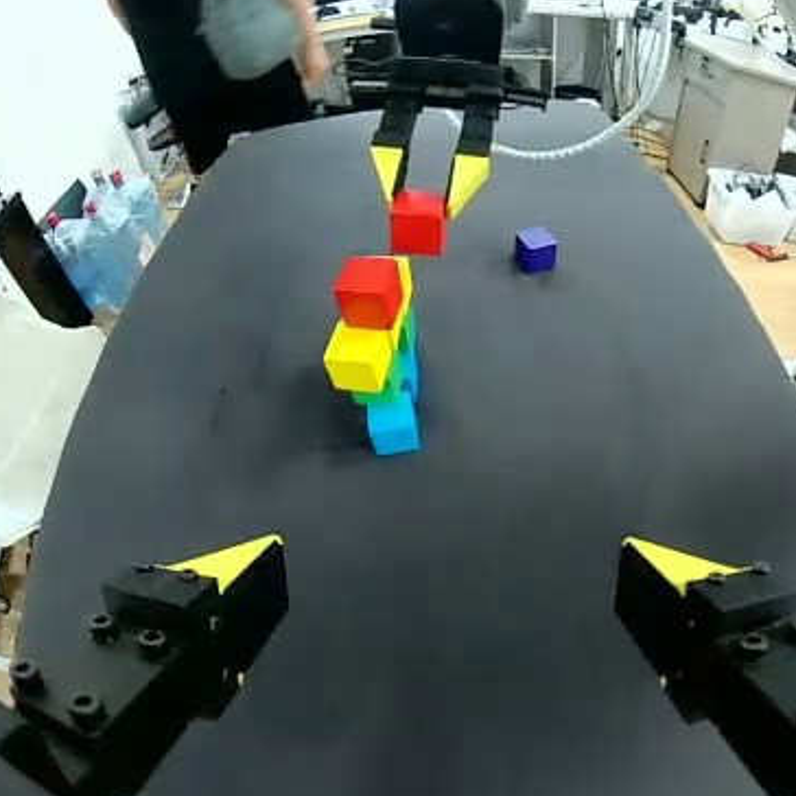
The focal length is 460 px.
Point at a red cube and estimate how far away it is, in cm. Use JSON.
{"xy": [368, 289], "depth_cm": 24.4}
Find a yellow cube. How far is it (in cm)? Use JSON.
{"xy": [357, 355], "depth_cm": 25.6}
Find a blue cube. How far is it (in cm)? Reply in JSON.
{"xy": [392, 420], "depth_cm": 29.7}
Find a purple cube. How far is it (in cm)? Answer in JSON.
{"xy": [539, 248], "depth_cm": 40.2}
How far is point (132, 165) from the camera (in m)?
2.146
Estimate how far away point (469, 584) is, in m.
0.257
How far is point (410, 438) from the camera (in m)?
0.305
